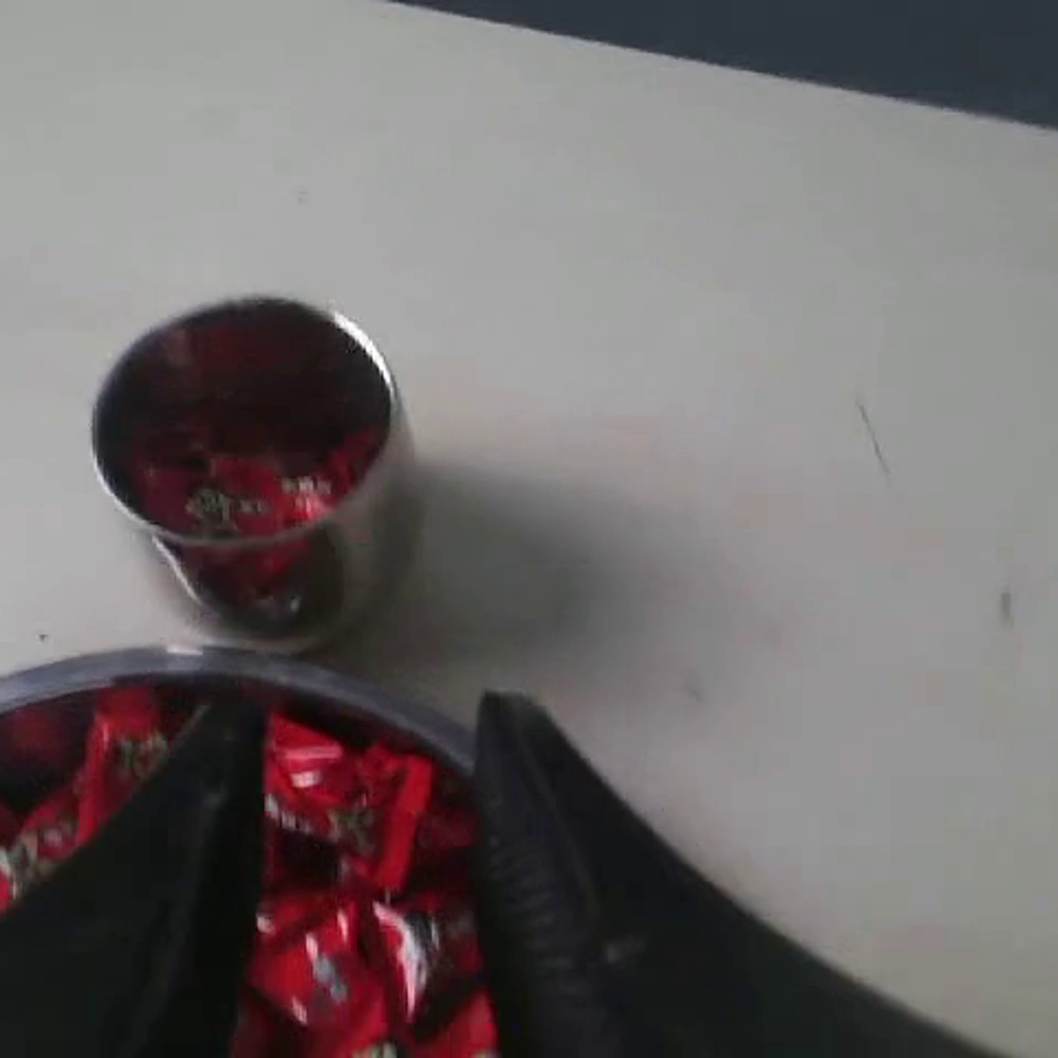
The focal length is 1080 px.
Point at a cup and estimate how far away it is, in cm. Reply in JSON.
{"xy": [338, 569], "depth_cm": 24.0}
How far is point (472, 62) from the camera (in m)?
0.39
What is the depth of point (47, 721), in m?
0.25
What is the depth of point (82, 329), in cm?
34.2
